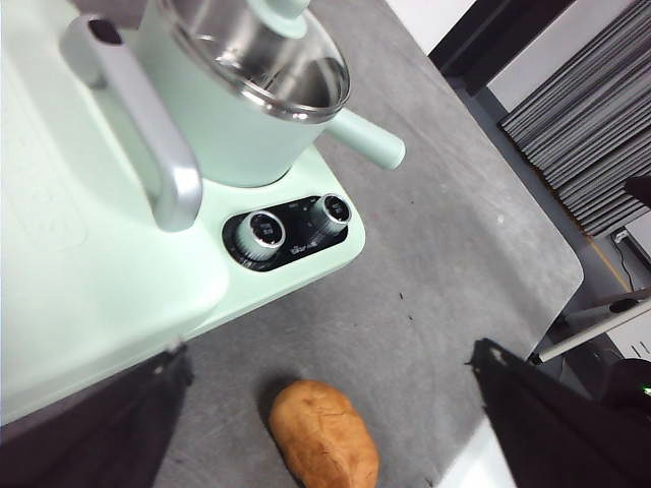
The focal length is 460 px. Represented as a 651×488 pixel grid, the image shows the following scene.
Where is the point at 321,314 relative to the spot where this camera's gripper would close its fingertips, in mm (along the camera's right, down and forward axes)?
(-11, 36, 306)

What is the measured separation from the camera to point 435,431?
436 mm

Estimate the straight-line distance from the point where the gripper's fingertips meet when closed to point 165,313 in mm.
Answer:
154

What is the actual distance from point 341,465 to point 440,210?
428 millimetres

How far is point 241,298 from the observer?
318 millimetres

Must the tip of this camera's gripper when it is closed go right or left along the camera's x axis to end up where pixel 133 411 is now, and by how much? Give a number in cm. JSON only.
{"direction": "left", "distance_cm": 4.1}

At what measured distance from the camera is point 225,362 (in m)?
0.350

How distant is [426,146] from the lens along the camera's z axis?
2.423 ft

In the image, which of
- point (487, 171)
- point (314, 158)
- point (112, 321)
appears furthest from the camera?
point (487, 171)

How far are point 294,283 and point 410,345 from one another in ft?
0.591

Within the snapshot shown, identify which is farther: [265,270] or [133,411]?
[265,270]

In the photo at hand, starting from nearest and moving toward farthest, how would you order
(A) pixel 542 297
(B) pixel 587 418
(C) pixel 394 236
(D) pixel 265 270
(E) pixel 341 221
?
(B) pixel 587 418 < (D) pixel 265 270 < (E) pixel 341 221 < (C) pixel 394 236 < (A) pixel 542 297

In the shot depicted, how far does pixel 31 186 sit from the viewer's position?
239 mm

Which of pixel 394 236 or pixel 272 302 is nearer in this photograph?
pixel 272 302

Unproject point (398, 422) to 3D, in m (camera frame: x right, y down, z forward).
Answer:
(0.058, 0.160, 0.415)

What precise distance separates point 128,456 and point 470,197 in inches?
27.61

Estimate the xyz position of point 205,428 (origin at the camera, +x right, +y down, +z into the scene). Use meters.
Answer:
(-0.087, 0.126, 0.317)

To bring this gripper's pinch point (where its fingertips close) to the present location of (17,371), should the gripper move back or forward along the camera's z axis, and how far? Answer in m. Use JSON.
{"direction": "forward", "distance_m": 0.074}

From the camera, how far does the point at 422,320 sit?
20.06 inches

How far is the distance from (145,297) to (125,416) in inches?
6.47

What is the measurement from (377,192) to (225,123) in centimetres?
30.9

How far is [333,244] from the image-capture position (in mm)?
399

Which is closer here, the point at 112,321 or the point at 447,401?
the point at 112,321

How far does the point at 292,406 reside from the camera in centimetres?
33.1

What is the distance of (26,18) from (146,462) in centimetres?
31.1

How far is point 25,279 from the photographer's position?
0.215 metres

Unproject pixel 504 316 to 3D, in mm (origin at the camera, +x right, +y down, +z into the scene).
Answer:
(225, 95, 611)
